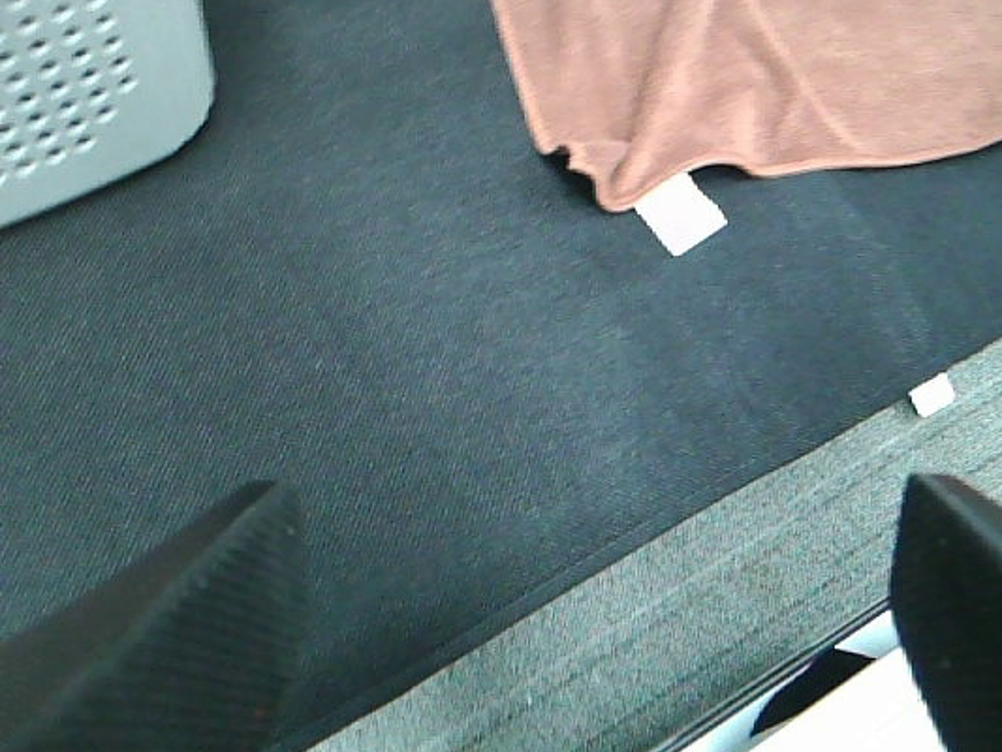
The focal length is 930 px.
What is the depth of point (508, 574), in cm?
33.8
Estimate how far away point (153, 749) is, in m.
0.082
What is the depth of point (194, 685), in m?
0.090
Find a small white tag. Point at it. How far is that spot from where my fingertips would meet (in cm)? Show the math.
Where the fingertips would meet: at (597, 543), depth ≈ 12.1 cm
Small white tag: at (683, 217), depth ≈ 41.7 cm
Ahead = object depth - fingertip depth = 41.7 - 12.1 = 29.6 cm
Right of the fingertips ≈ 3.8 cm
Down from the fingertips ≈ -6.9 cm
Distance = sqrt(ahead^2 + right^2 + down^2) = sqrt(29.6^2 + 3.8^2 + (-6.9)^2) = 30.6 cm
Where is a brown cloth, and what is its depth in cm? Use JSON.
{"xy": [766, 31], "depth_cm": 47.6}
